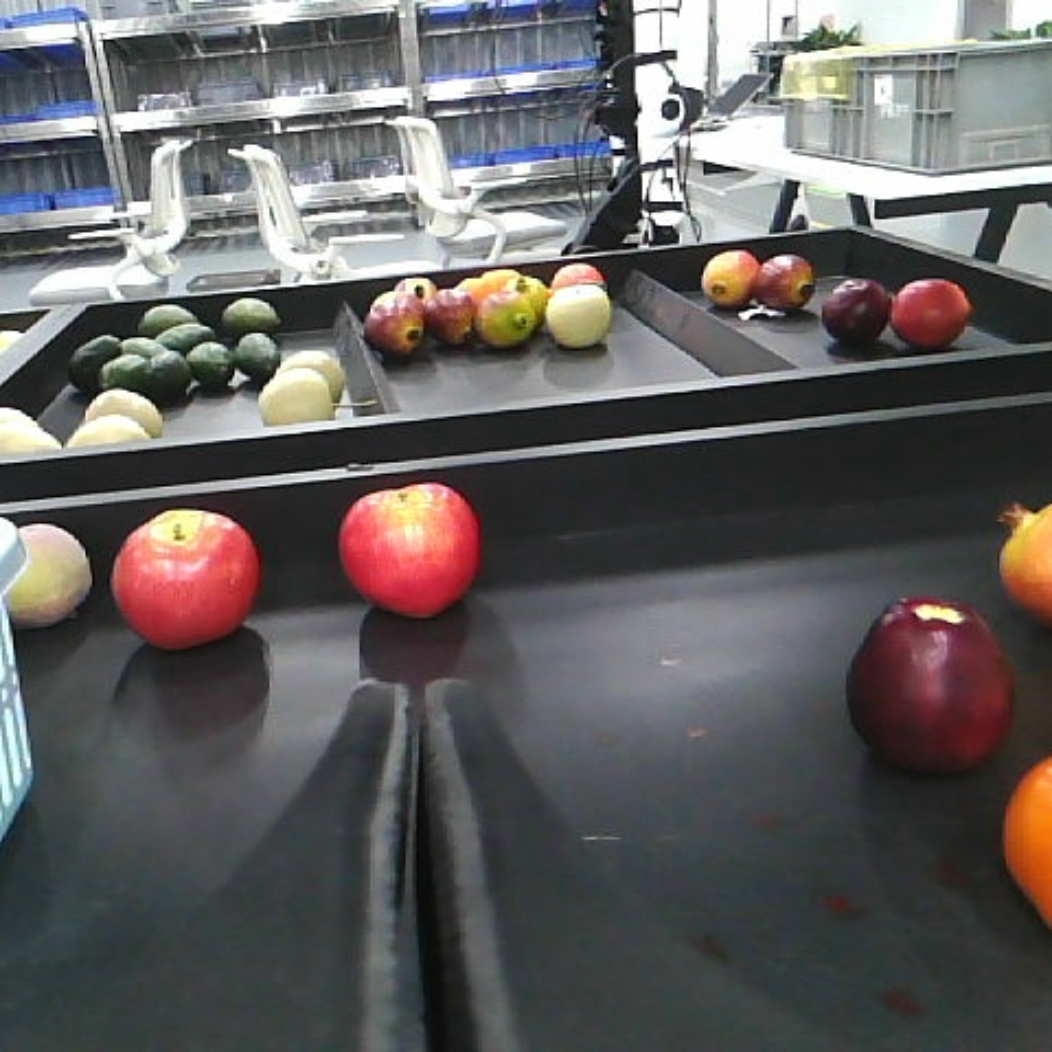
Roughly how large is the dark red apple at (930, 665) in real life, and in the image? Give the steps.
True span ≈ 8.4 cm
Opposite edges: (930, 599), (930, 772)
Span in the image = 772 - 599 = 173 px
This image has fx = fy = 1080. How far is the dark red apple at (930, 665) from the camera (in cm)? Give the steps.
Depth = focal length · true span / span in the image = 1080 · 8.4 / 173 = 52.4 cm
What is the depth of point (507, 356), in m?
1.392
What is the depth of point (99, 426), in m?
1.008
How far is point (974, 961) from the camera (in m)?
0.436
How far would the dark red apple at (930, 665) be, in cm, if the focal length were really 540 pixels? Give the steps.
Depth = focal length · true span / span in the image = 540 · 8.4 / 173 = 26.2 cm
